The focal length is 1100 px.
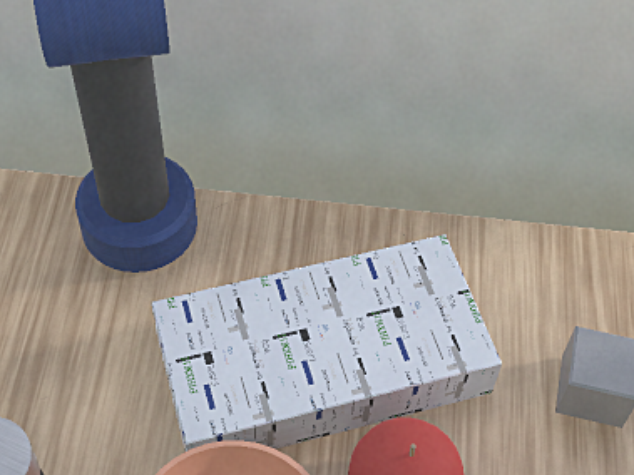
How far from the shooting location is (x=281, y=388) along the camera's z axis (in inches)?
23.33

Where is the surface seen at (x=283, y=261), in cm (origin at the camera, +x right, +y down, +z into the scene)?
(-2.1, 1.5, 68.3)

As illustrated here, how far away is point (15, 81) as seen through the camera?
78.4 cm

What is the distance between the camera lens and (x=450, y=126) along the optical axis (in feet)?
2.548

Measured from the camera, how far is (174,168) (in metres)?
0.677

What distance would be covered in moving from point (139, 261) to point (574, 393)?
0.263 metres

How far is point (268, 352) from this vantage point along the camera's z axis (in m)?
0.605

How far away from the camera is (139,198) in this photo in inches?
25.01

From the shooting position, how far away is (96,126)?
0.584 m

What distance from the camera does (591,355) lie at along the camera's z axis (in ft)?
2.000

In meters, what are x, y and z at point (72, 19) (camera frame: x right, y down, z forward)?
(-0.114, -0.102, 0.510)

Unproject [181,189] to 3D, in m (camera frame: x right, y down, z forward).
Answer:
(-0.083, -0.029, 0.668)

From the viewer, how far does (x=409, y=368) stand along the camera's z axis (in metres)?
0.602
